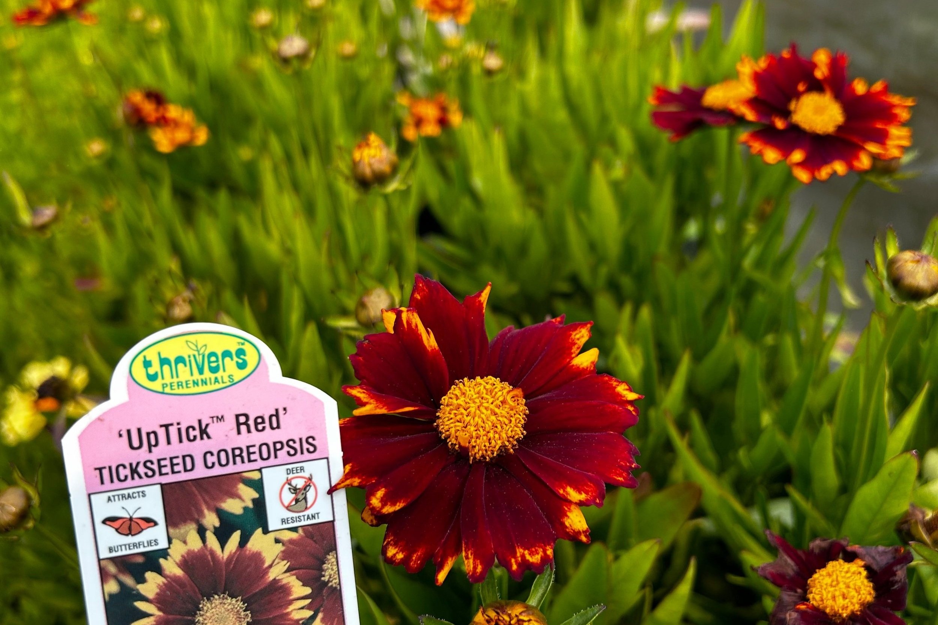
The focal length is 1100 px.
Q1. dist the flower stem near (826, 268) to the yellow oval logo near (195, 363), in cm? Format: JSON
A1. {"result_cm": 19.0}

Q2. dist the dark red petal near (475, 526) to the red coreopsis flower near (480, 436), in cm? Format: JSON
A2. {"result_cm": 1.6}

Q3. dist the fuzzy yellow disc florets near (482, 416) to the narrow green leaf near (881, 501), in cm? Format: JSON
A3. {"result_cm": 10.1}

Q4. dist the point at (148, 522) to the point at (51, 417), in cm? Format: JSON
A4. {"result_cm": 10.5}

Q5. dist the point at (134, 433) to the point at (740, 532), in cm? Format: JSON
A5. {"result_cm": 14.8}

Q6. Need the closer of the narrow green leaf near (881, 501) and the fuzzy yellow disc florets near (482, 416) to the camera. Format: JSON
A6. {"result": "fuzzy yellow disc florets"}

